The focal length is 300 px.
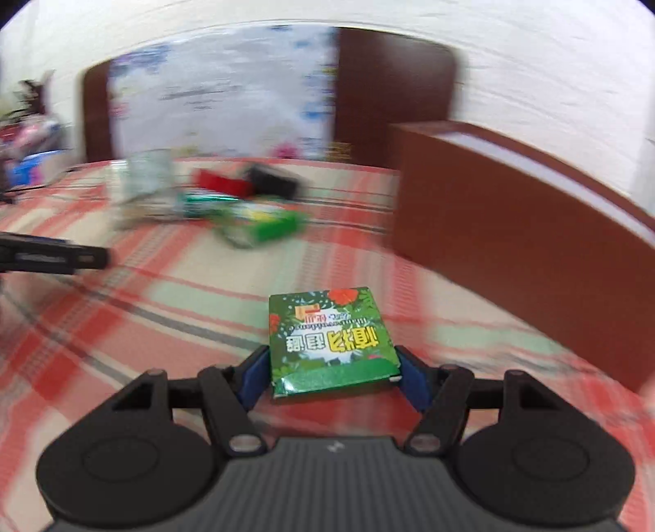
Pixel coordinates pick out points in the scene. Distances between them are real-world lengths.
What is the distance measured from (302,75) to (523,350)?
47.8 cm

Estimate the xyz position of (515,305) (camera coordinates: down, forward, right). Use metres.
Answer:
(0.018, 0.202, 0.137)

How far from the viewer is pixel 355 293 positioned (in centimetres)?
14.9

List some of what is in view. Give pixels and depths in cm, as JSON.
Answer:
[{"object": "brown wooden box", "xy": [512, 229], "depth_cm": 17.8}, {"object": "plaid cloth", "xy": [164, 327], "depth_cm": 16.7}, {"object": "green packet", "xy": [328, 340], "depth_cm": 12.8}]

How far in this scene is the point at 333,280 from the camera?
0.729ft

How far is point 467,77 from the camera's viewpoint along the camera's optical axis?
383mm

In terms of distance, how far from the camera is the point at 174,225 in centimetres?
26.9

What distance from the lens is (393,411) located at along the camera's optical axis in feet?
0.458

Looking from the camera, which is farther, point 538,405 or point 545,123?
point 545,123

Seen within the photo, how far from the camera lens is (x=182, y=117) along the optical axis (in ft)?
1.507

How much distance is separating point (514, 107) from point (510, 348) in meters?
0.452

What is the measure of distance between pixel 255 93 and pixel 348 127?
0.170 metres

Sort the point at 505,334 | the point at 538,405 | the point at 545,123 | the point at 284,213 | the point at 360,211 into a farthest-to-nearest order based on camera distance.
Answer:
the point at 545,123 > the point at 360,211 > the point at 284,213 > the point at 505,334 > the point at 538,405

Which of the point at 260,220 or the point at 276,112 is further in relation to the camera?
the point at 276,112

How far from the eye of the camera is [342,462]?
2.00 inches

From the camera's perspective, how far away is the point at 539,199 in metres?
0.154

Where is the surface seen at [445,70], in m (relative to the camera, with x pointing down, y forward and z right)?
(-0.333, 0.369, 0.172)

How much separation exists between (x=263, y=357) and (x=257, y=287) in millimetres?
97
